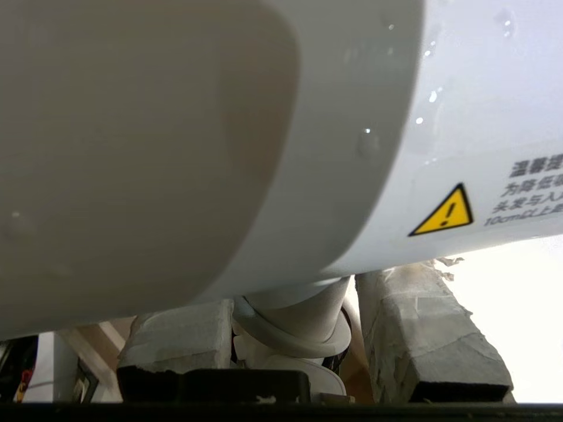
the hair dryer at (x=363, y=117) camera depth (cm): 6
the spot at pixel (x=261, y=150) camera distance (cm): 5
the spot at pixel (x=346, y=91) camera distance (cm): 5
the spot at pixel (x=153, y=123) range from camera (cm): 5
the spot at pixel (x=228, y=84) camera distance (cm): 5
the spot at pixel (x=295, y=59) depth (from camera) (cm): 5
